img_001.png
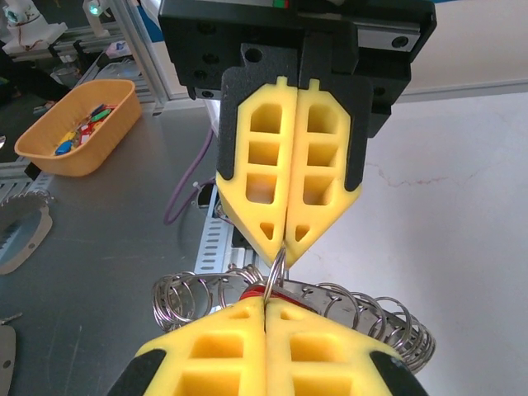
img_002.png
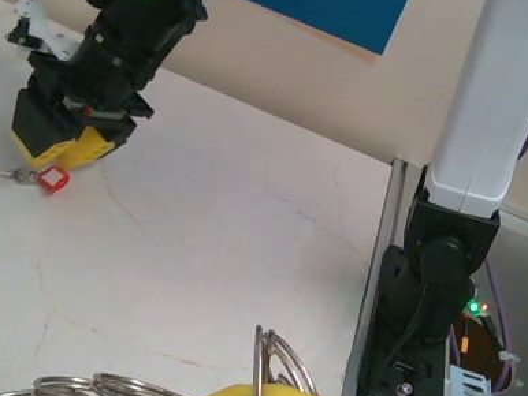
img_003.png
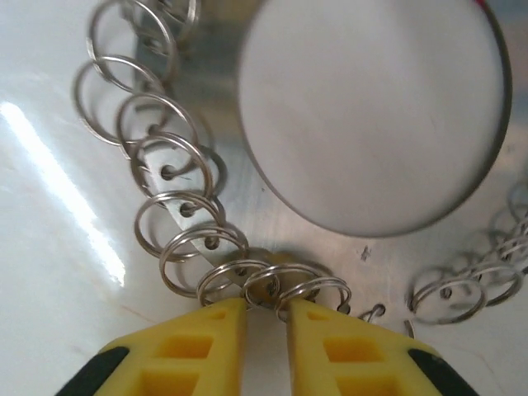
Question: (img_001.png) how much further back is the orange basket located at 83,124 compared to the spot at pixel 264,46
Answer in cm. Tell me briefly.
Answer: By about 59.6 cm.

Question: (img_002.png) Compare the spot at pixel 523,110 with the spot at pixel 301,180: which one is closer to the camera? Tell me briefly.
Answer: The spot at pixel 523,110.

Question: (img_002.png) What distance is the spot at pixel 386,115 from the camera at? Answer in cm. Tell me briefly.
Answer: 73.9 cm or so.

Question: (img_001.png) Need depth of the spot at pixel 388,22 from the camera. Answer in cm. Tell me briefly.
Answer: The spot at pixel 388,22 sits about 12.3 cm away.

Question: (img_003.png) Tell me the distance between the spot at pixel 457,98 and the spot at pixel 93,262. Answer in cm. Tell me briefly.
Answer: roughly 12.0 cm

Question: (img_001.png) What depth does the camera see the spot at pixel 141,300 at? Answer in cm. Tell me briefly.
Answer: Looks like 42.8 cm.

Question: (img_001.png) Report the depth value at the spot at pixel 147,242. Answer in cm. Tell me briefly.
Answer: The camera is 48.8 cm from the spot at pixel 147,242.

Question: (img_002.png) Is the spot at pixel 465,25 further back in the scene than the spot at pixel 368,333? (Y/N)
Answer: Y

